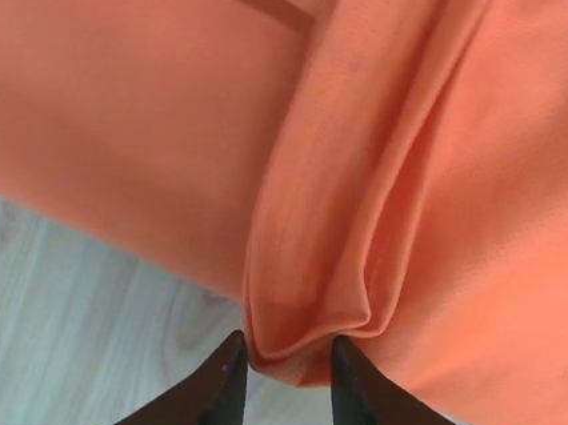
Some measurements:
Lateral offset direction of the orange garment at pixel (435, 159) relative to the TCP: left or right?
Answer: Right.
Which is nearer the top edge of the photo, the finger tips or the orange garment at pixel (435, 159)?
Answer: The orange garment at pixel (435, 159).
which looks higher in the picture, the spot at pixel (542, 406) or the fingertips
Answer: The fingertips.
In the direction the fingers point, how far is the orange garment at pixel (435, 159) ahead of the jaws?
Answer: 1.1 inches.
